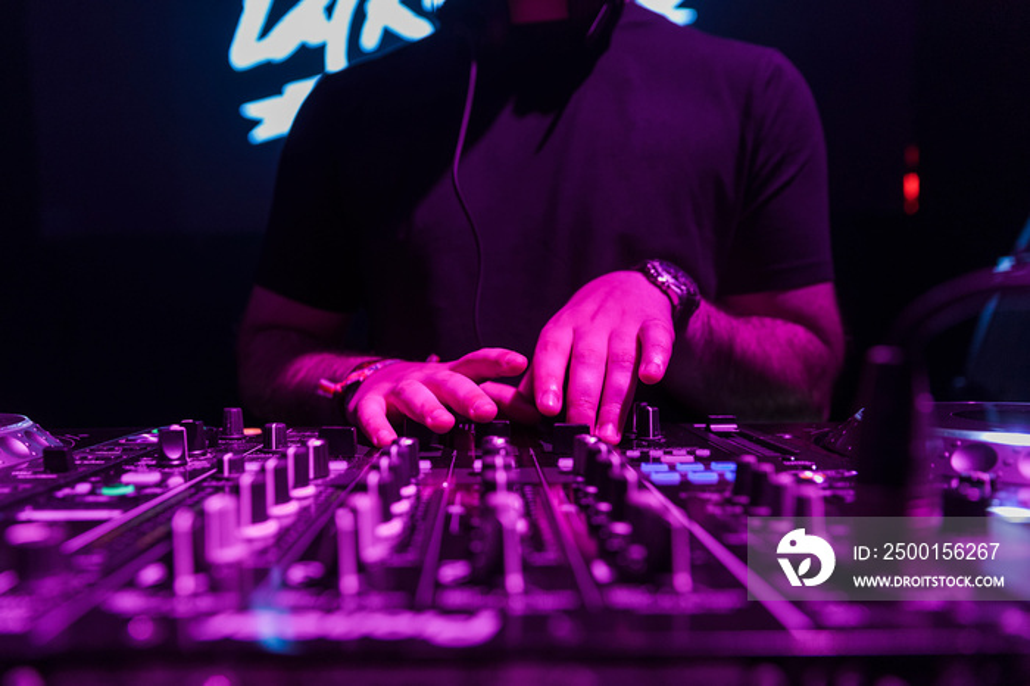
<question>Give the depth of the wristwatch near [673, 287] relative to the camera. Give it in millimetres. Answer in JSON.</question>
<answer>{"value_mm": 787}</answer>
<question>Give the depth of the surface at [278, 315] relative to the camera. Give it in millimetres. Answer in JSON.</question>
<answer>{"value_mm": 1075}</answer>
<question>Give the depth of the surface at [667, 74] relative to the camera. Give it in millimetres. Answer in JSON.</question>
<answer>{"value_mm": 1035}</answer>
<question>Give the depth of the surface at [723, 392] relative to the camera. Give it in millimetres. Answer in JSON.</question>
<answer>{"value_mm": 967}</answer>
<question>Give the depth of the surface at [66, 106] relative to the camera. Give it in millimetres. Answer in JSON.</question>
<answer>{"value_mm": 1177}</answer>
